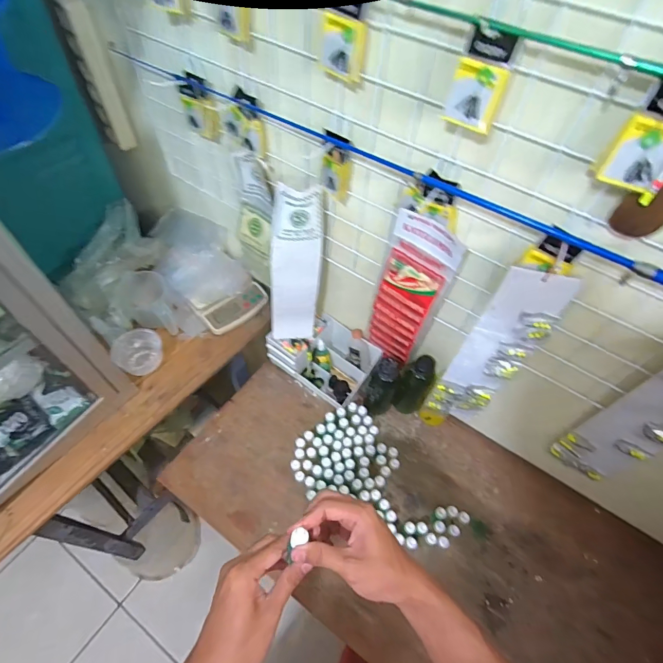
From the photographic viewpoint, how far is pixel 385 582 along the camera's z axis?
407mm

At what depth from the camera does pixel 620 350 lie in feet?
1.831

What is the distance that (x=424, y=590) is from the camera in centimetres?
40.4

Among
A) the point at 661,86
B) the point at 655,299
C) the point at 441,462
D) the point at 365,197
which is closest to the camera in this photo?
the point at 661,86

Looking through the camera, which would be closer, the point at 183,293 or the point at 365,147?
the point at 365,147

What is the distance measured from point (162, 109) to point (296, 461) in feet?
2.430

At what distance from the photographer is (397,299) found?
0.715 m

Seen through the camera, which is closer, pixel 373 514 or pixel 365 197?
pixel 373 514

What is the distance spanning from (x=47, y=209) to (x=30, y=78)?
1.042 feet

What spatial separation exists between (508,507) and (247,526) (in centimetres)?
52.4

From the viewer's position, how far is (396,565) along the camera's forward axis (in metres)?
0.414

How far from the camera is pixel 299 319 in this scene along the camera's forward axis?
87.1cm

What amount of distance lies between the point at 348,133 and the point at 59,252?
76.9cm

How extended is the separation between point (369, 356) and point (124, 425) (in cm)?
53.1

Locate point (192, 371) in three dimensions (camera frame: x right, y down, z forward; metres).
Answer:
(-0.301, 0.086, 0.867)

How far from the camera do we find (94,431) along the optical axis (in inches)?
30.28

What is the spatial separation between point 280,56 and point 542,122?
1.202ft

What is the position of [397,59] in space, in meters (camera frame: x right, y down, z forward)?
(0.079, -0.324, 0.475)

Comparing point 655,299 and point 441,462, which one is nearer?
point 655,299

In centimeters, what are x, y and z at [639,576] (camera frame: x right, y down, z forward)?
(57.5, 45.8, 74.6)

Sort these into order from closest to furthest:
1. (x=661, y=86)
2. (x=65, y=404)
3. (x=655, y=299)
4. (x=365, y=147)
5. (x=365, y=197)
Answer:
(x=661, y=86), (x=655, y=299), (x=365, y=147), (x=365, y=197), (x=65, y=404)

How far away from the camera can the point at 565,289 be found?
52.9 cm

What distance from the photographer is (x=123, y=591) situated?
4.200 feet
